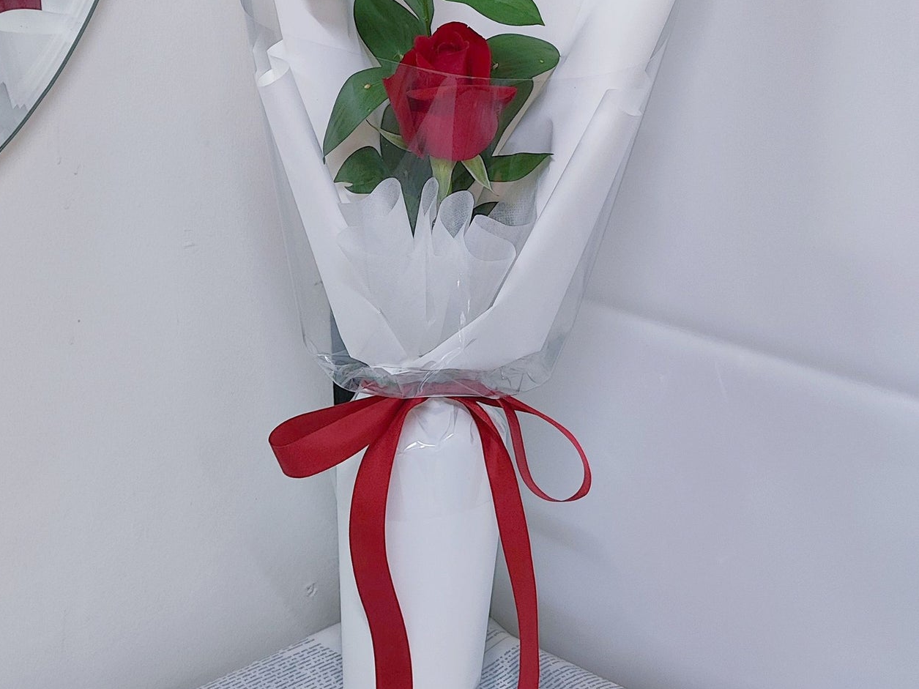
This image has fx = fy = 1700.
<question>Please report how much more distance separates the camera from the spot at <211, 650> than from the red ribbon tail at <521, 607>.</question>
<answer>~5.4 inches.</answer>
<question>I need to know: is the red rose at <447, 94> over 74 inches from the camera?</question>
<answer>No.</answer>
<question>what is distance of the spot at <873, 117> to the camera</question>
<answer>~31.9 inches.</answer>
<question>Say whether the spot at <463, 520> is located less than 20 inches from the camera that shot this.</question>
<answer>No.</answer>
